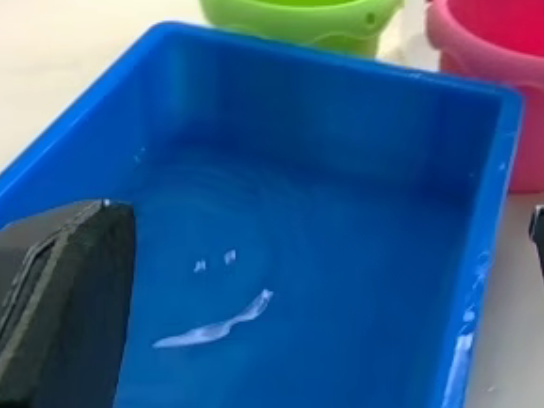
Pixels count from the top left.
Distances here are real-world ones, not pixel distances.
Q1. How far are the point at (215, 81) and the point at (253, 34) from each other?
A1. 30 millimeters

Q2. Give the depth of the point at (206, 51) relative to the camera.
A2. 359 millimeters

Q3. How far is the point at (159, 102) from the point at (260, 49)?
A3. 60 millimeters

